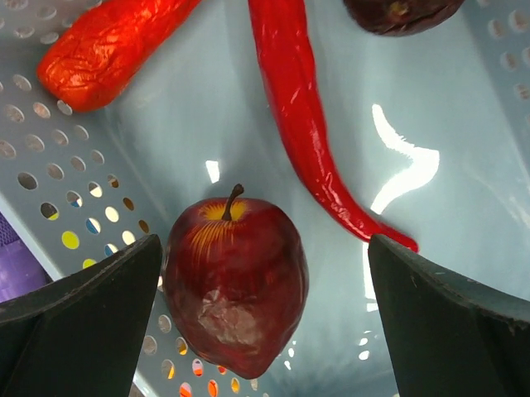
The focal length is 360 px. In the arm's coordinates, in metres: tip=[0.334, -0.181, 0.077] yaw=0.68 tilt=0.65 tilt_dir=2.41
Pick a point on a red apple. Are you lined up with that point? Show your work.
Red apple: pixel (235, 265)
Spot straight below the gripper: (265, 239)
Offset right in the image ≈ -0.012 m
Offset up in the image ≈ -0.008 m
Image right, in the arm's axes = (cos(yaw), sin(yaw)) = (cos(0.68), sin(0.68)) = (0.778, 0.629)
Image up, in the arm's axes = (-sin(yaw), cos(yaw)) = (-0.629, 0.778)
Move = offset right × image right + offset up × image up = -0.012 × (0.778, 0.629) + (-0.008) × (-0.629, 0.778) = (-0.004, -0.014) m
New position = tip + move = (0.334, -0.181) + (-0.004, -0.014) = (0.330, -0.195) m
Distance to move = √((-0.004)² + (-0.014)²) = 0.015 m
Lined up (within 0.02 m)? 0.015 < 0.02, so yes
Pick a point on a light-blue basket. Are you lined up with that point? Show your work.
Light-blue basket: pixel (469, 105)
Spot straight below the gripper: (265, 239)
Offset right in the image ≈ 0.096 m
Offset up in the image ≈ 0.056 m
Image right, in the arm's axes = (cos(yaw), sin(yaw)) = (cos(0.68), sin(0.68)) = (0.778, 0.629)
Image up, in the arm's axes = (-sin(yaw), cos(yaw)) = (-0.629, 0.778)
Move = offset right × image right + offset up × image up = 0.096 × (0.778, 0.629) + 0.056 × (-0.629, 0.778) = (0.039, 0.104) m
New position = tip + move = (0.334, -0.181) + (0.039, 0.104) = (0.373, -0.077) m
Distance to move = √(0.039² + 0.104²) = 0.111 m
Lined up (within 0.02 m)? 0.111 ≥ 0.02, so no
